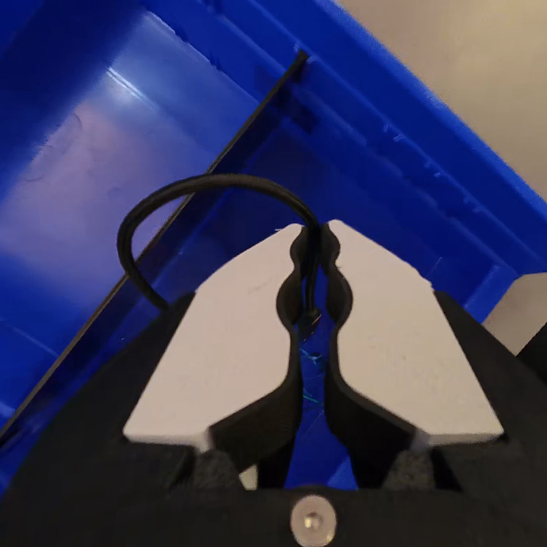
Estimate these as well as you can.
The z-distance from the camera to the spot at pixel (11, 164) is 21.9 centimeters.
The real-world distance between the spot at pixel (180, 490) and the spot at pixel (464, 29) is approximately 27.5 centimeters.
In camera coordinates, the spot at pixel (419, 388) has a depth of 6.9 centimeters.
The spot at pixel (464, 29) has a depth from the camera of 21.7 centimeters.
